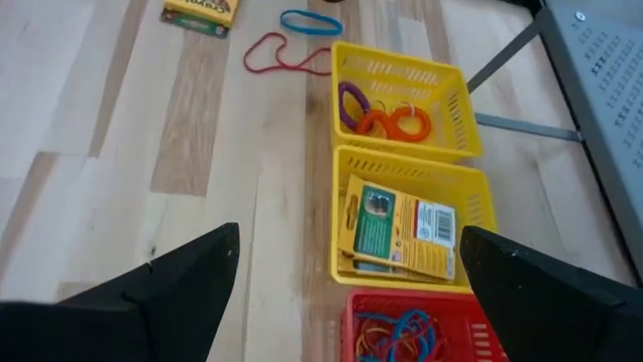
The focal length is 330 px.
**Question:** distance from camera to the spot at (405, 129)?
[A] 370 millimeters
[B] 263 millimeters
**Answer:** [A] 370 millimeters

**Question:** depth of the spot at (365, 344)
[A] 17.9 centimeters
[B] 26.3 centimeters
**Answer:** [B] 26.3 centimeters

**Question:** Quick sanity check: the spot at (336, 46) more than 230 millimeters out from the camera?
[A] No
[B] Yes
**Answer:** [B] Yes

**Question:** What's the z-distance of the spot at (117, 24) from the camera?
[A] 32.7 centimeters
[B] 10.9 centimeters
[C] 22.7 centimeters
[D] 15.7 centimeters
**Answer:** [A] 32.7 centimeters

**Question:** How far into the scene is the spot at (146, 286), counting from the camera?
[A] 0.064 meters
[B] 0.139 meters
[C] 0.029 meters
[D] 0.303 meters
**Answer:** [A] 0.064 meters

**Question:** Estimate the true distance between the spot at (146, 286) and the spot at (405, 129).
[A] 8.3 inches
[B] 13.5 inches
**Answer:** [B] 13.5 inches

